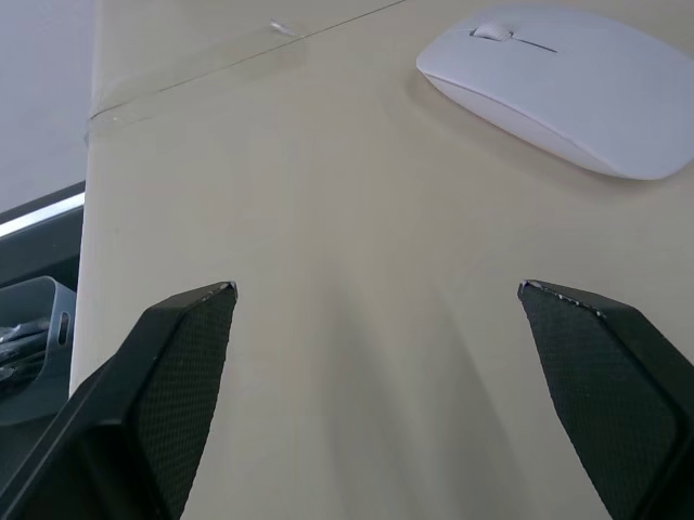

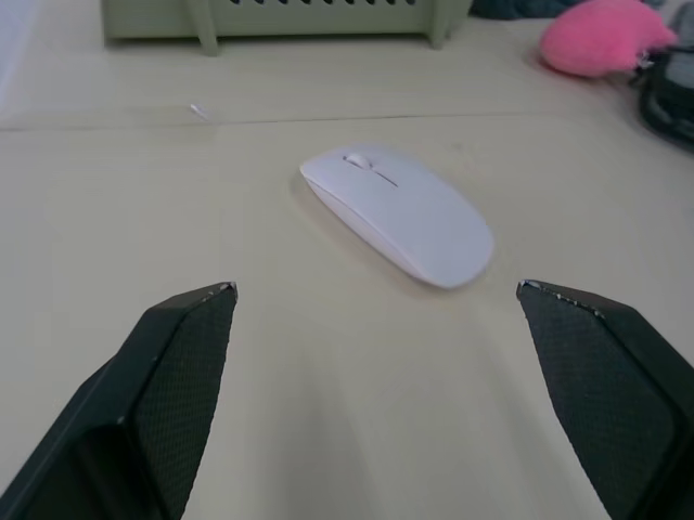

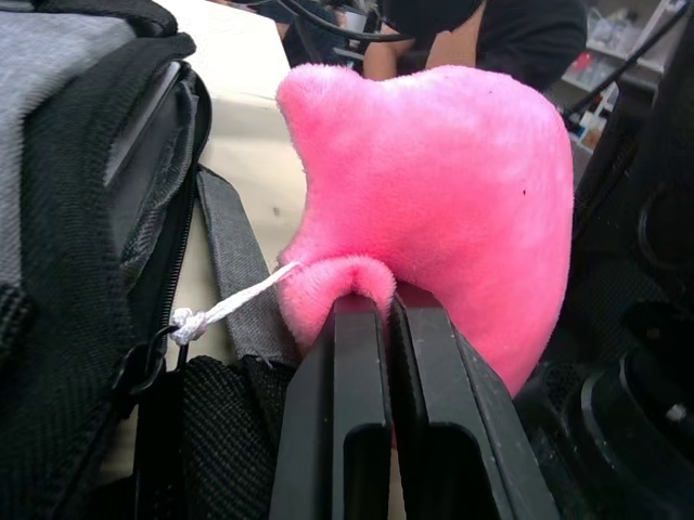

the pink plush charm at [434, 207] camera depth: 0.088 meters.
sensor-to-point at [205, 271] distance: 0.138 meters.
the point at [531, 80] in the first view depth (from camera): 0.179 meters.
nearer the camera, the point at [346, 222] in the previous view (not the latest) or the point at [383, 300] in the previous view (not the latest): The point at [383, 300] in the previous view (not the latest).
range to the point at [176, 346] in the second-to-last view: 0.068 meters.
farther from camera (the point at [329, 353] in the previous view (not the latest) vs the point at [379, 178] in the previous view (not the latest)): The point at [379, 178] in the previous view (not the latest).
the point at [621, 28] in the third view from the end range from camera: 0.181 meters.
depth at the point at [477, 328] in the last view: 0.101 meters.
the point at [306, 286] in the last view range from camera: 0.087 meters.
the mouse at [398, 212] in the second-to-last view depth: 0.225 meters.
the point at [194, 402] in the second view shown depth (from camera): 0.073 meters.
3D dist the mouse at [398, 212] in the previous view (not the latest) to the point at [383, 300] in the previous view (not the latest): 0.053 meters.
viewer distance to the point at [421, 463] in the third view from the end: 0.128 meters.
